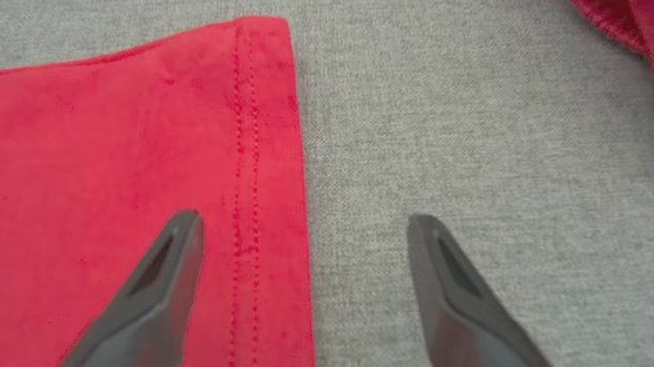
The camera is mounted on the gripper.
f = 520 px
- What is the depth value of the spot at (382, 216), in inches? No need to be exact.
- 5 in.
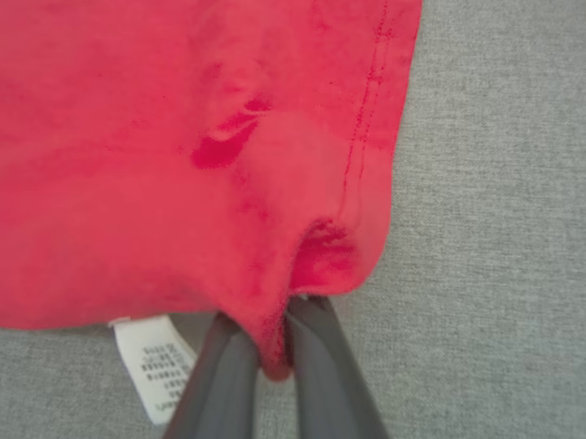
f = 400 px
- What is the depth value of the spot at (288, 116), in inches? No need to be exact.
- 6 in.
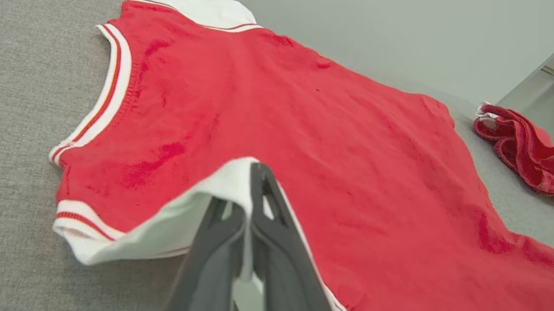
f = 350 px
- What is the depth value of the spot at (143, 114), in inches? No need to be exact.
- 10 in.
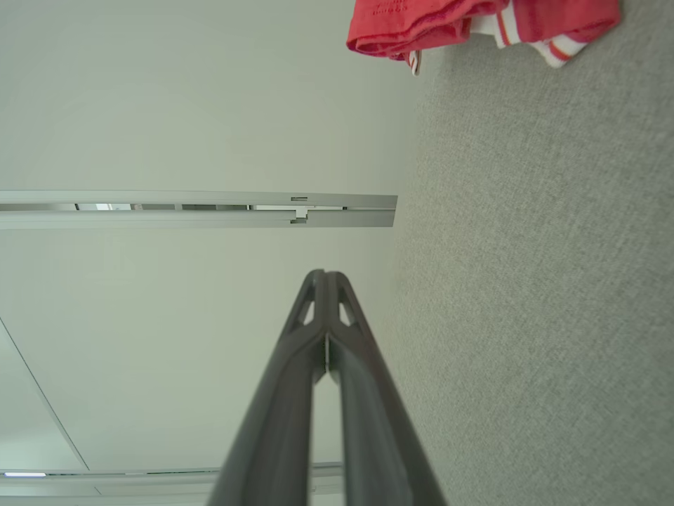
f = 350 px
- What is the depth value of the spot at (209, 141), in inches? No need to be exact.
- 22 in.
